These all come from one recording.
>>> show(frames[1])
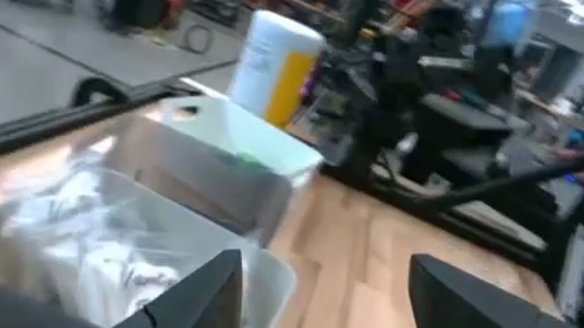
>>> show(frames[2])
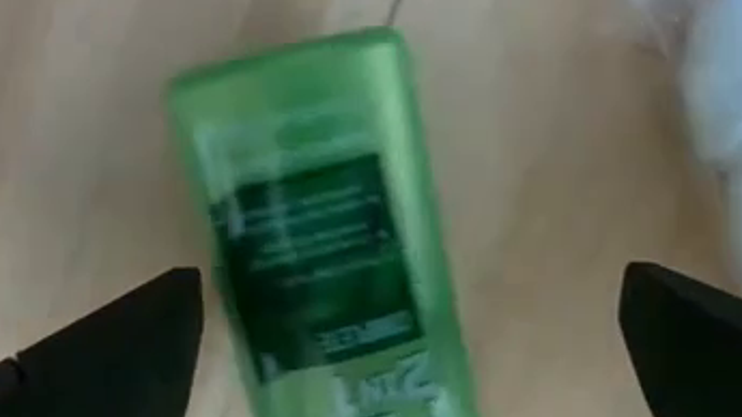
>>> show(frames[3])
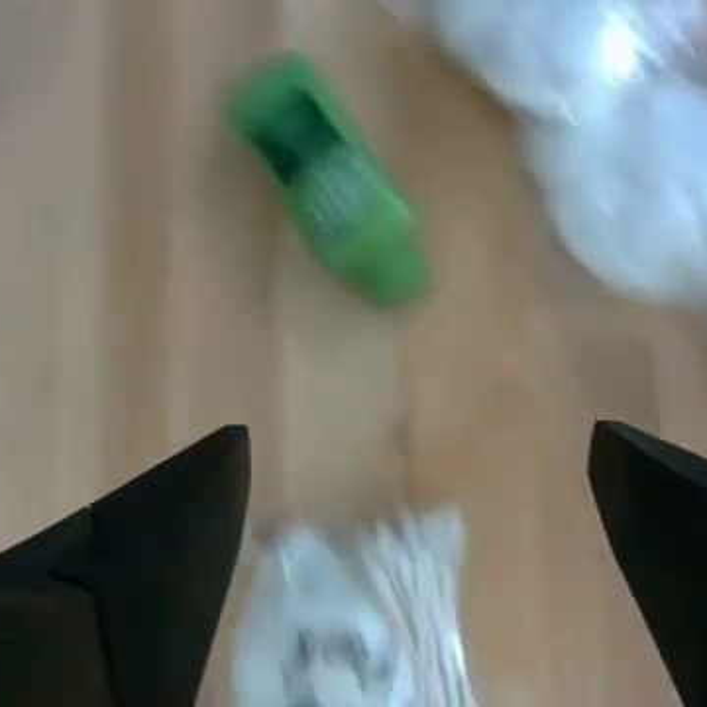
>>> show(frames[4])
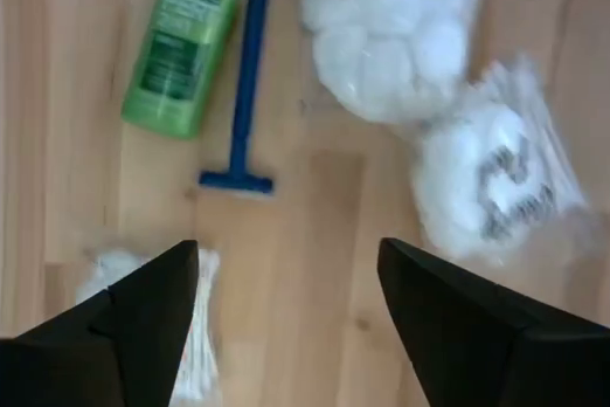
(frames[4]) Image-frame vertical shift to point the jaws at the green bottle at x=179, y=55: Up
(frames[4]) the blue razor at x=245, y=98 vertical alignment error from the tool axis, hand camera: 3.3 cm up
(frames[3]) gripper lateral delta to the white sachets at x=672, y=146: 9.1 cm to the right
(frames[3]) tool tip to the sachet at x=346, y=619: 9.9 cm
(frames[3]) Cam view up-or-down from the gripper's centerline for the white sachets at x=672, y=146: Up
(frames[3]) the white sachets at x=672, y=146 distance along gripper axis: 13.1 cm
